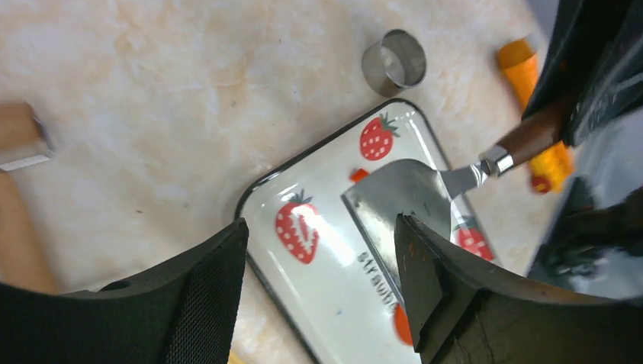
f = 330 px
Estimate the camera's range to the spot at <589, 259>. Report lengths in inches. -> 20.9
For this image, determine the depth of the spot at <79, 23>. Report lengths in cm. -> 25.5
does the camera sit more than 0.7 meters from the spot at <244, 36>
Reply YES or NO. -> NO
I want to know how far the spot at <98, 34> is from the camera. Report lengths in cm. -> 25.9
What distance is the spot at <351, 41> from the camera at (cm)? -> 37.5
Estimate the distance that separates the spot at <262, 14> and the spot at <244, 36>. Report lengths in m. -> 0.033
